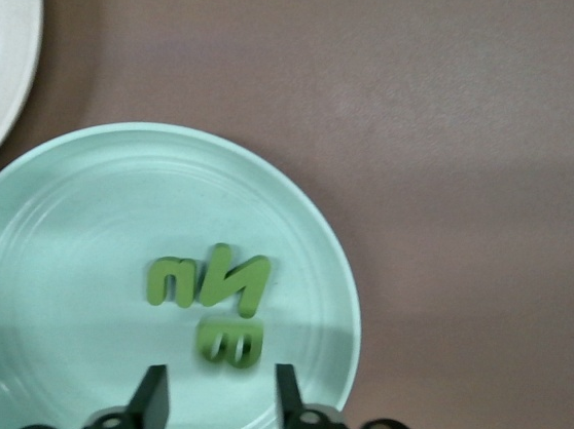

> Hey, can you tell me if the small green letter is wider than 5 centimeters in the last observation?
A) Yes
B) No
B
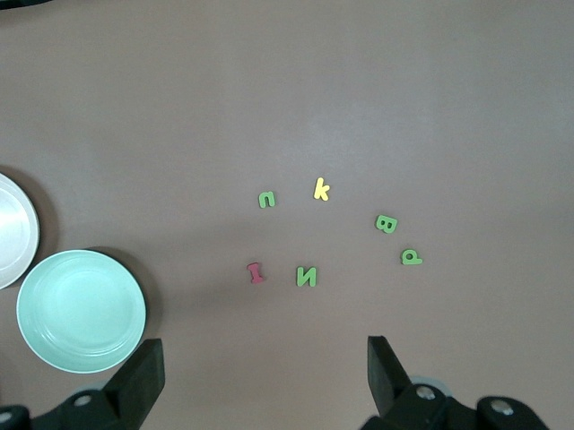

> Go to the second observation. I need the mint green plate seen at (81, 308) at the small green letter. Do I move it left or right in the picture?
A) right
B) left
A
